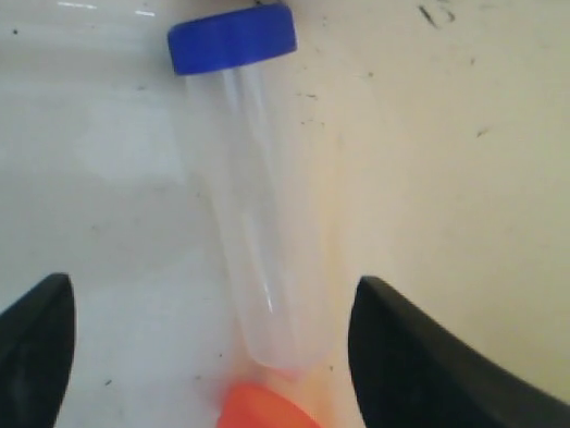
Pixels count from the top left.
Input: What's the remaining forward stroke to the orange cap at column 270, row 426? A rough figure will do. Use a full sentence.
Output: The forward distance from the fingertips along the gripper's axis to the orange cap at column 270, row 426 is 2 cm.
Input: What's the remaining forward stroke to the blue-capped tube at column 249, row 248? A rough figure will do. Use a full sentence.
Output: The forward distance from the fingertips along the gripper's axis to the blue-capped tube at column 249, row 248 is 5 cm.
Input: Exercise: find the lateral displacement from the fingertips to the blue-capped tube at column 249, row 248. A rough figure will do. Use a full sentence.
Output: The lateral move that lines the hand up with the blue-capped tube at column 249, row 248 is 1 cm to the right.
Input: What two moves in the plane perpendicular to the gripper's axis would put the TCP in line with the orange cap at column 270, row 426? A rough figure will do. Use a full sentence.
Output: The horizontal and vertical correction to target the orange cap at column 270, row 426 is 2 cm to the right and 5 cm down.
